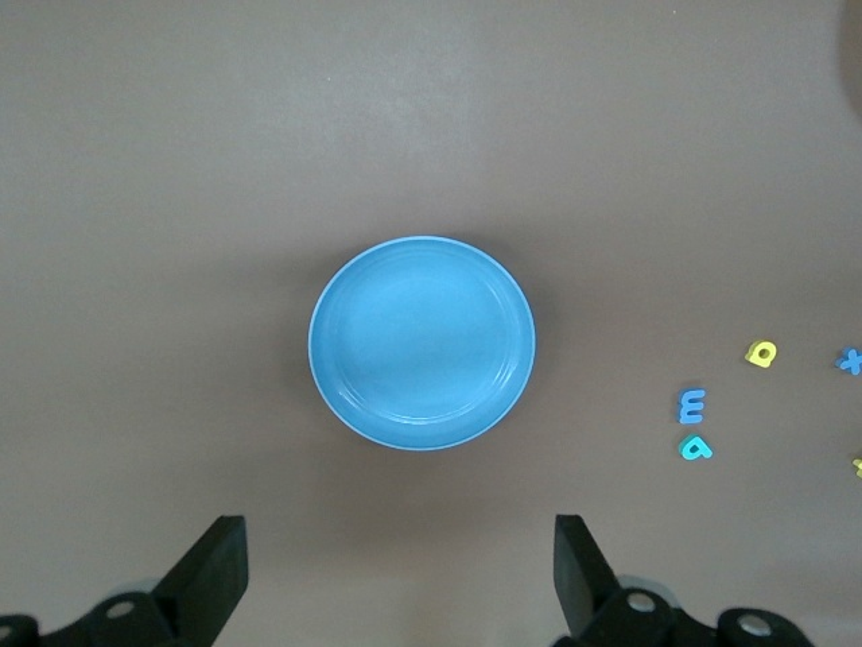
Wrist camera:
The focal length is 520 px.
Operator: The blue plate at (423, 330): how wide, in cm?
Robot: Around 19.6 cm across.
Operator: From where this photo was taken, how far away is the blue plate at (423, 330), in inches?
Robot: It's 18.5 in away.
